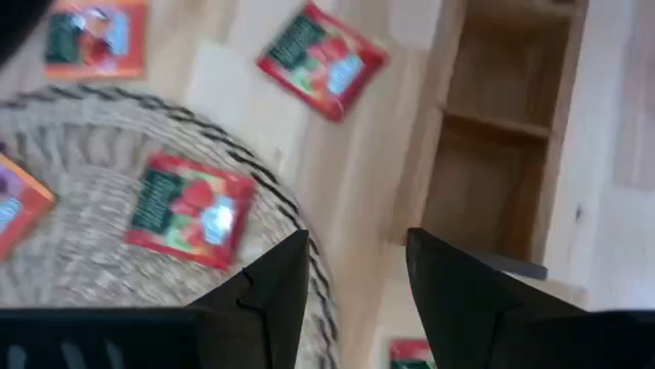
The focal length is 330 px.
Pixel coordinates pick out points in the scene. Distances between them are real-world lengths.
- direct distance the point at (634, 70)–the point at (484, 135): 136 mm
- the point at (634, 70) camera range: 238 mm
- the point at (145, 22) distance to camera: 254 mm
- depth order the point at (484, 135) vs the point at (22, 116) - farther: the point at (22, 116)
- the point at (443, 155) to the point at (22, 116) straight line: 309 mm
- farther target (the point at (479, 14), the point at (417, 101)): the point at (417, 101)
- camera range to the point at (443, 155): 228 mm
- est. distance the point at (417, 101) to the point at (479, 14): 65 mm
